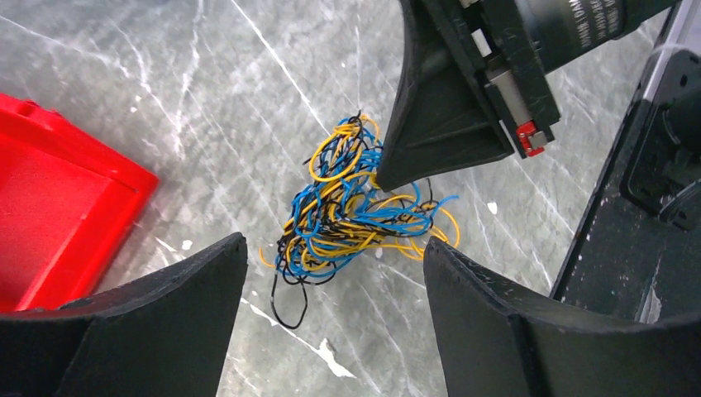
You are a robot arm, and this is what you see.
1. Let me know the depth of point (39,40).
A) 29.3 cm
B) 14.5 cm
A
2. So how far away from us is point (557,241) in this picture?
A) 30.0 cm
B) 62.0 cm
A
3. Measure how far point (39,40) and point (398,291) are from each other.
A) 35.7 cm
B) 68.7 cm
A
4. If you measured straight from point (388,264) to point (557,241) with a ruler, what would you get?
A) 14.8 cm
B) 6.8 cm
A
